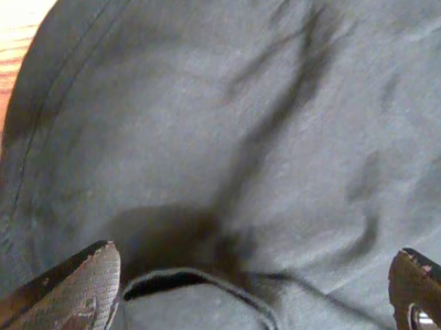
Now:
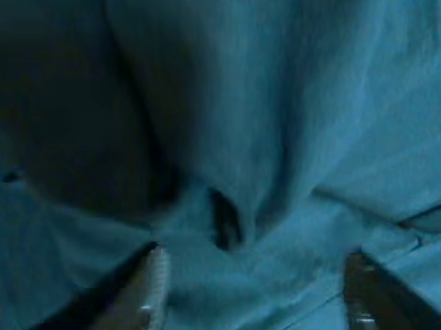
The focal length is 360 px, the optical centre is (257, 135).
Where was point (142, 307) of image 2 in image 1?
on the gripper
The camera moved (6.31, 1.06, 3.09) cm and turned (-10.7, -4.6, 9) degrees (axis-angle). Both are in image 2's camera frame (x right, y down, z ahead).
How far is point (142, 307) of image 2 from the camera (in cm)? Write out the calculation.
In image 1: it moves with the camera, so can't triangulate
Depth ≈ 7.9 cm
